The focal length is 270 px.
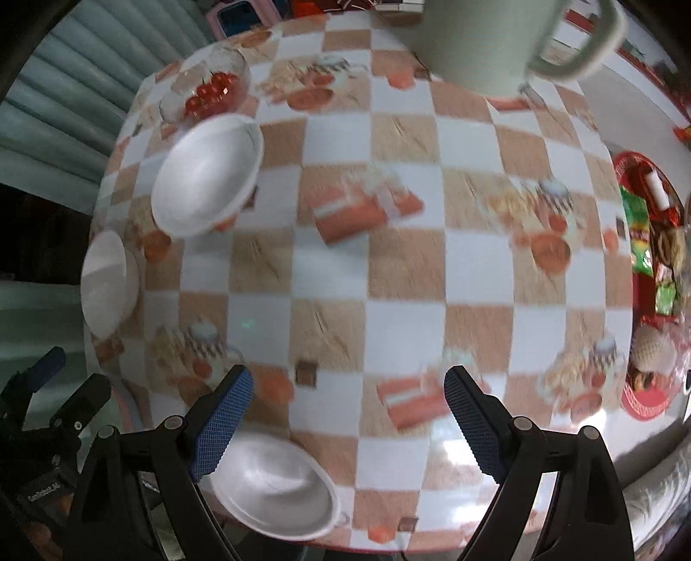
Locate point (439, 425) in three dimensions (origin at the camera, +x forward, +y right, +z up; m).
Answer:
(0.206, 0.080, -0.116)

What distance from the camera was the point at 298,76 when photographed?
0.238 metres

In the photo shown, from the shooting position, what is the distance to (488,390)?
0.201 m

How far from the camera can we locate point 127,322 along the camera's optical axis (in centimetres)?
25.5

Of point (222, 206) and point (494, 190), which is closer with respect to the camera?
point (494, 190)

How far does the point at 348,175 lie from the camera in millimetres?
224

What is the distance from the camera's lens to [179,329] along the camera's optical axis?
0.794 feet

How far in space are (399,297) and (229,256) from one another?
16.2 centimetres

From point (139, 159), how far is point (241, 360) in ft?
1.107

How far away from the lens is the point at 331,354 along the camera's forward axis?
22.0 cm

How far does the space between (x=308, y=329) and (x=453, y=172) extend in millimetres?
191

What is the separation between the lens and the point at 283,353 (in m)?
0.225

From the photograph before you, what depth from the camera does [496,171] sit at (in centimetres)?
20.7

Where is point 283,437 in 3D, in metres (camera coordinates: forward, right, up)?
(0.223, -0.062, -0.137)

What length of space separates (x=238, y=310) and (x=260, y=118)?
8.34 inches

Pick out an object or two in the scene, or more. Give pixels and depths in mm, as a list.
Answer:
- checked tablecloth (410, 268): 214 mm

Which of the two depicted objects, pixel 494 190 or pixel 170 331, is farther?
pixel 170 331

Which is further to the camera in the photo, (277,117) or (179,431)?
(277,117)
